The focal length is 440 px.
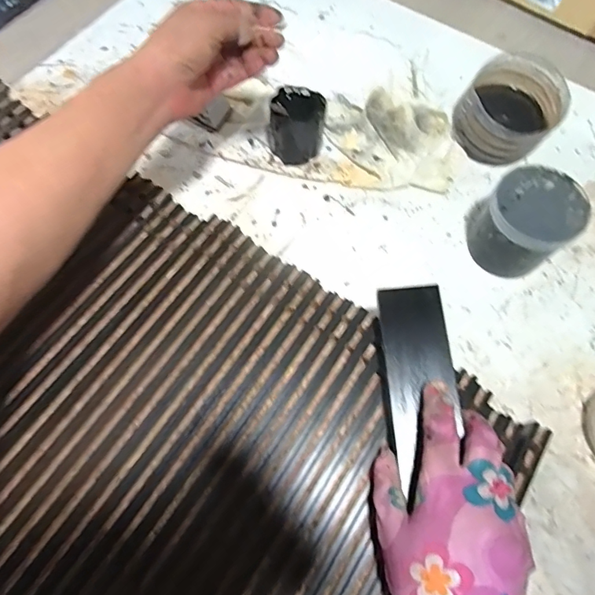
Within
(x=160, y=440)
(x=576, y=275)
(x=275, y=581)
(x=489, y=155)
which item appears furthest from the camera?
(x=489, y=155)

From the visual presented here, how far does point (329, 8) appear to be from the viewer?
0.607 metres

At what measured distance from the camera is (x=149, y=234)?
0.410 meters

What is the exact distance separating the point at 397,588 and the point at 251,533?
10.7cm

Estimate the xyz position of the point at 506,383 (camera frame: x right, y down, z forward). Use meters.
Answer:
(0.193, 0.079, 0.409)

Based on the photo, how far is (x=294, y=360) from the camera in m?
0.366

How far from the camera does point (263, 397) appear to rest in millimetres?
355

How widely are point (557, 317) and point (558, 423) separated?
0.340 feet

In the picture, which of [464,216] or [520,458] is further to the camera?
[464,216]

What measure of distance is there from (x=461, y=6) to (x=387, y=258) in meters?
0.415

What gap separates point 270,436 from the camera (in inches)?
13.54

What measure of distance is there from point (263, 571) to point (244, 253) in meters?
0.250

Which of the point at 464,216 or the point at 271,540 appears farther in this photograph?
the point at 464,216

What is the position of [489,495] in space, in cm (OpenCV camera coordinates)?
(11.9, 12.3, 27.6)

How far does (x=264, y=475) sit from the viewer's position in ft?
1.090

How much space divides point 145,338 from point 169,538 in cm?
15.3

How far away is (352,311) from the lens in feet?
1.258

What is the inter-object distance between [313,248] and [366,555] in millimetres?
279

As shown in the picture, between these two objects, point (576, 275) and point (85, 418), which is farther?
point (576, 275)

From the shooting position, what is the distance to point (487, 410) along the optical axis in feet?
1.153

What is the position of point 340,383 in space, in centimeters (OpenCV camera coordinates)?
(3.5, 7.0, 36.2)

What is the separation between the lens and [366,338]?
37.7 centimetres

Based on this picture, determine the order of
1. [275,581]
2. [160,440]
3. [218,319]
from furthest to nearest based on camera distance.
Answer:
[218,319] → [160,440] → [275,581]
